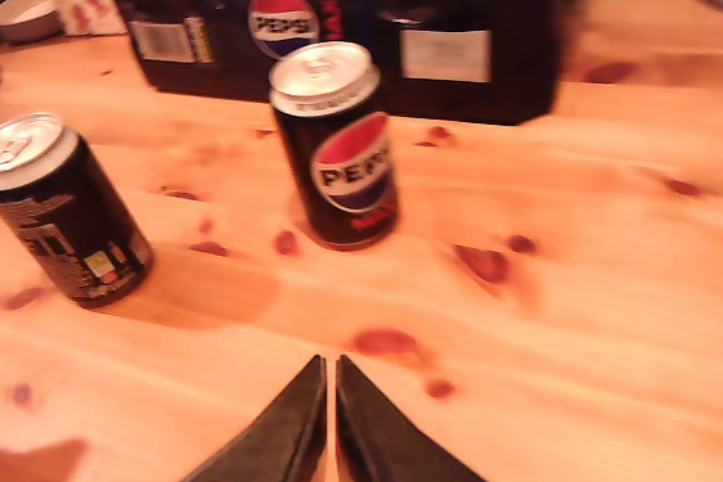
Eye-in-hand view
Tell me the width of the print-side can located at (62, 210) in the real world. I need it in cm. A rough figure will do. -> Somewhere near 6cm.
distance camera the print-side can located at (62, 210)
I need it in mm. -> Somewhere near 331mm.
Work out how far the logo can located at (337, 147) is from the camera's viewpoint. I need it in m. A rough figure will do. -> Close to 0.32m.
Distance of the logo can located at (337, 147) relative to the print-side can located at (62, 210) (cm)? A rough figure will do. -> Somewhere around 16cm.
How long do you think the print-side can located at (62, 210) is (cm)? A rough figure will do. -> I'd say 13cm.
